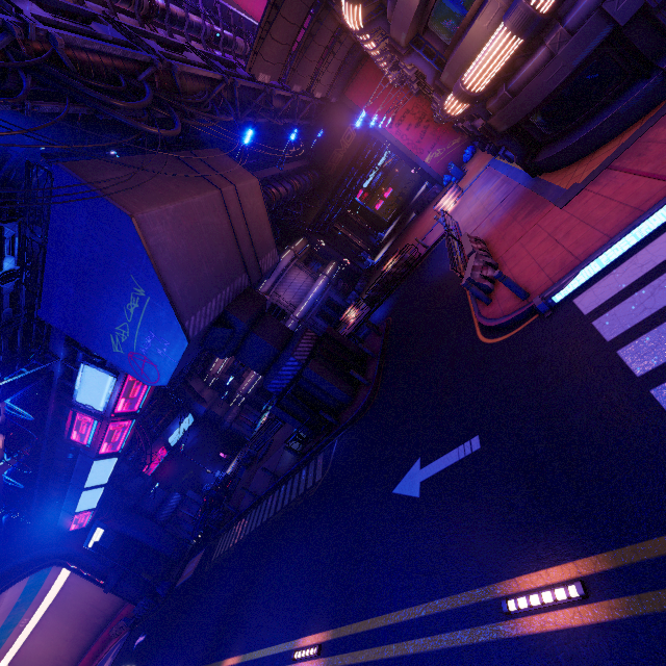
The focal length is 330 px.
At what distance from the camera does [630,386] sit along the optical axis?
5.20m

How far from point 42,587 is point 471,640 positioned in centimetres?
4826

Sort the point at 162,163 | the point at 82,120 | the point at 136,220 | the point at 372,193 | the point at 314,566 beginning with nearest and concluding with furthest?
the point at 314,566
the point at 136,220
the point at 162,163
the point at 82,120
the point at 372,193

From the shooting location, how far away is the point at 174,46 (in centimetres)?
1569

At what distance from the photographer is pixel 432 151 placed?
3092cm

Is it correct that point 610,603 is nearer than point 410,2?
Yes

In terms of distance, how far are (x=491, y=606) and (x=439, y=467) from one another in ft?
10.00

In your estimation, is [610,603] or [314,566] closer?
[610,603]

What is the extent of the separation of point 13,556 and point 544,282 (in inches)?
1582

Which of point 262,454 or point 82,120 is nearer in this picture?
point 82,120

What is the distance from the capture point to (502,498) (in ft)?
19.4

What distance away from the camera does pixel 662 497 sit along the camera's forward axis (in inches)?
159

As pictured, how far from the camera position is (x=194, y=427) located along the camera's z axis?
139ft

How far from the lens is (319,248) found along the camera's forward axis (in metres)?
40.5

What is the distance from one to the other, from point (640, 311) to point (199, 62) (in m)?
19.1

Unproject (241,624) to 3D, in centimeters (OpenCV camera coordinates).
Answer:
(-319, 1022, 1166)

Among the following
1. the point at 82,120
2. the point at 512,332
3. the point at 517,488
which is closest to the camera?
the point at 517,488

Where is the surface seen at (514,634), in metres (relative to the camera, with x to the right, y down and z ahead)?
(2.44, 4.05, 4.48)

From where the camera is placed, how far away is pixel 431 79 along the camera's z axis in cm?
1273

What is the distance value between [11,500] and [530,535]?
92.8 feet

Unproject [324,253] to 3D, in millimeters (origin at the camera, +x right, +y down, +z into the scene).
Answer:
(-1081, -9727, 40688)

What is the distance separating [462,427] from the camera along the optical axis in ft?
26.5

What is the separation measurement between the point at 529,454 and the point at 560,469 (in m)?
0.68
